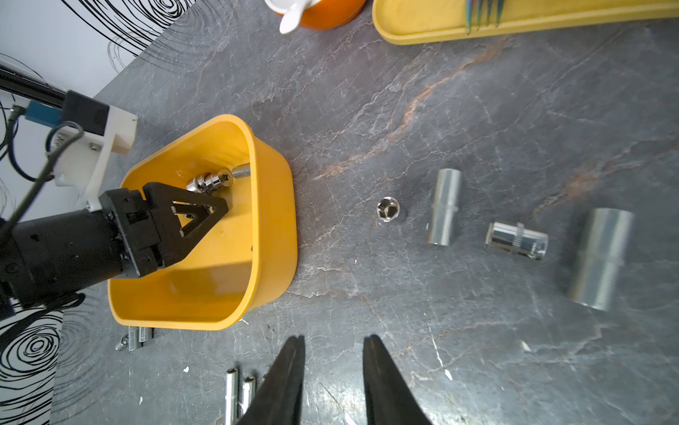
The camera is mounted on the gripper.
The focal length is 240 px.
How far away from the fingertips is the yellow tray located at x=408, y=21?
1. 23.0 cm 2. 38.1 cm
1
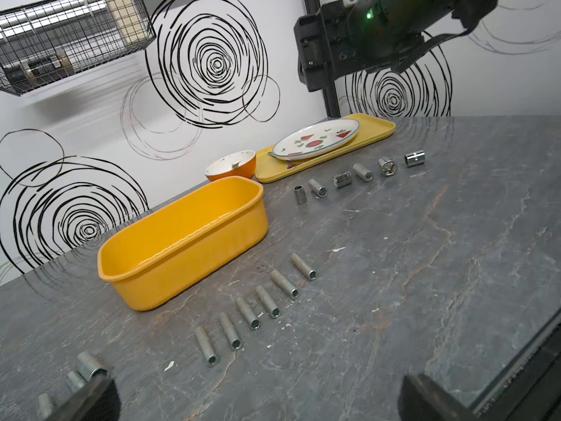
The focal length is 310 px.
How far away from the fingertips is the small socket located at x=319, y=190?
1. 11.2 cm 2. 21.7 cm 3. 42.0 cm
3
